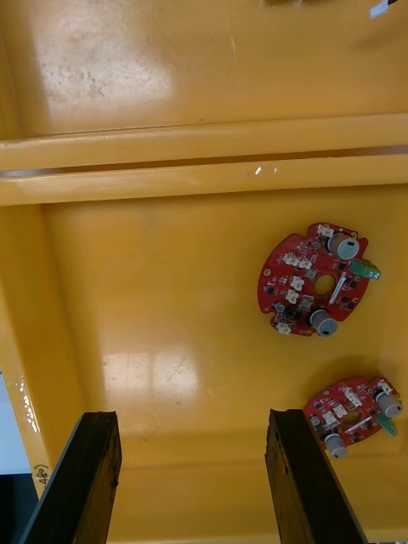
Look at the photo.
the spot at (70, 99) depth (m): 0.22
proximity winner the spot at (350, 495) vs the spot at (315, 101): spot at (315, 101)
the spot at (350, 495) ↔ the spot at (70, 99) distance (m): 0.39
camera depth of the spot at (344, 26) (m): 0.21
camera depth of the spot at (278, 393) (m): 0.30
